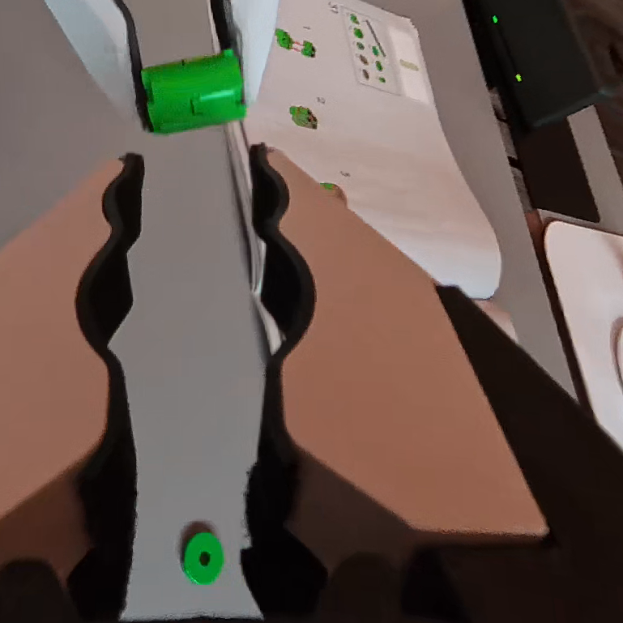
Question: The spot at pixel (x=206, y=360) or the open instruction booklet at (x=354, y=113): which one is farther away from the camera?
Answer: The open instruction booklet at (x=354, y=113).

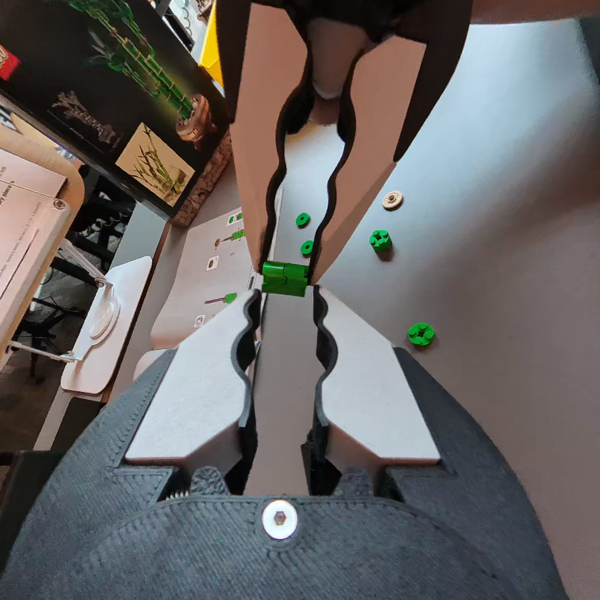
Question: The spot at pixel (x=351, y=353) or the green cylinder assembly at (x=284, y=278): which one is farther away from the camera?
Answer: The green cylinder assembly at (x=284, y=278).

